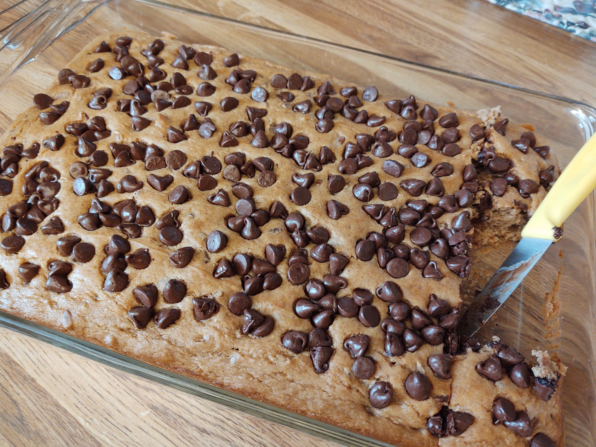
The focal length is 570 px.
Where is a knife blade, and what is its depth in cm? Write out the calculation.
Pixel: (503, 283)
Opposite edges: (460, 333), (540, 239)
Span in pixels = √((540 − 460)² + (333 − 239)²) = 123 px
Real span ≈ 6.5 cm
Depth = focal length × real span / span in pixels = 570 × 6.5 / 123 = 30.1 cm
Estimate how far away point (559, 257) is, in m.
0.331
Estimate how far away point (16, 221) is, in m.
0.292
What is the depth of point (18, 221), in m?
0.287
